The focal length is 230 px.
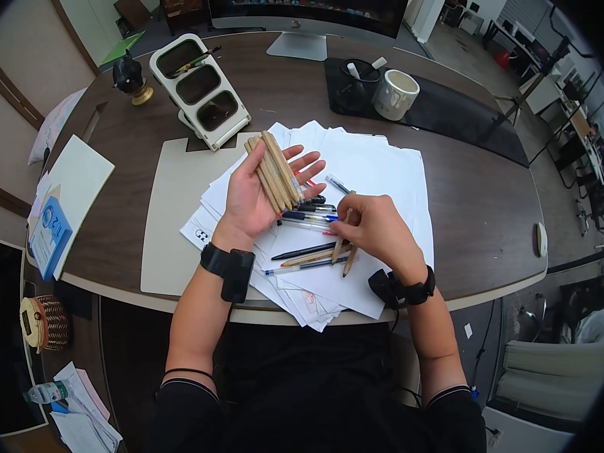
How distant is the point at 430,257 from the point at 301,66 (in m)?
0.553

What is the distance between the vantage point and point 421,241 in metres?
0.392

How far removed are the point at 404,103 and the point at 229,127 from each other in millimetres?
369

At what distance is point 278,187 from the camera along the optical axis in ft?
1.024

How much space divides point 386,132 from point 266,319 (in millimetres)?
444

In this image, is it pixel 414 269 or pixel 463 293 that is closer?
pixel 414 269

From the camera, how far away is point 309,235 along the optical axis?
378 mm

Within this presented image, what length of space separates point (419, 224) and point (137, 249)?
0.528 m

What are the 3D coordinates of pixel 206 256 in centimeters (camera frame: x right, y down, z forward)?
(-13.1, 4.2, 29.9)

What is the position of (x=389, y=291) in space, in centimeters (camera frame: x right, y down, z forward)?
(12.9, 9.3, 31.3)

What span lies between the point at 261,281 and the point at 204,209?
15.9 centimetres

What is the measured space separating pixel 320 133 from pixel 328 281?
27.3cm

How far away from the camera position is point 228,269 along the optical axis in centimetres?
28.4

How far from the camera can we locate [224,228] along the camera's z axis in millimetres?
298

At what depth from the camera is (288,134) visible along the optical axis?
421 mm

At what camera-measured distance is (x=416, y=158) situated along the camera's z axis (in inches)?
16.83

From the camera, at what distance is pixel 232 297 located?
0.280 metres

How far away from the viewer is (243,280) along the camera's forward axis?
0.911 feet

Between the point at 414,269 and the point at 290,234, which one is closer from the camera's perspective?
the point at 414,269

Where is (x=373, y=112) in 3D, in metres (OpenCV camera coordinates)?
(0.168, -0.262, 0.472)

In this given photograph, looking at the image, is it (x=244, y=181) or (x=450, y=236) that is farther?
(x=450, y=236)
